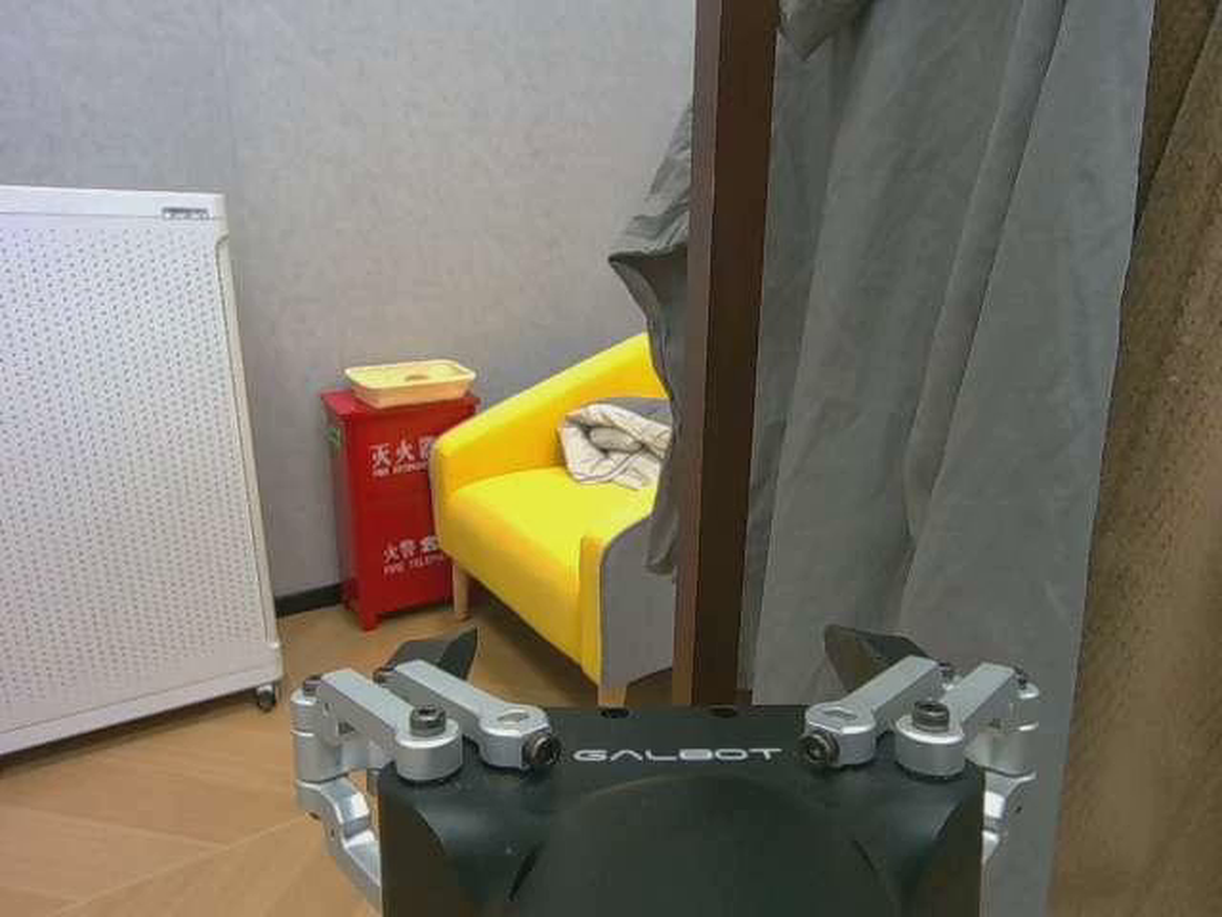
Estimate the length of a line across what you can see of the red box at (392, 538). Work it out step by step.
Actual size ≈ 53.4 cm
Opposite edges: (389, 613), (398, 407)
Size in pixels = sqrt((398 - 389)^2 + (613 - 407)^2) = 206 px
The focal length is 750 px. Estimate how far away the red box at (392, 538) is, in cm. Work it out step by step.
Distance from the camera = focal length * actual size / size in pixels = 750 * 53.4 / 206 = 194.4 cm
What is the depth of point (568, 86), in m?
2.07
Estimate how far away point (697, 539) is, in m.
0.50
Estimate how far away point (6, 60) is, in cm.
143.9
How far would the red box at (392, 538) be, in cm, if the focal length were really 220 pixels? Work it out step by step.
Distance from the camera = focal length * actual size / size in pixels = 220 * 53.4 / 206 = 57.0 cm
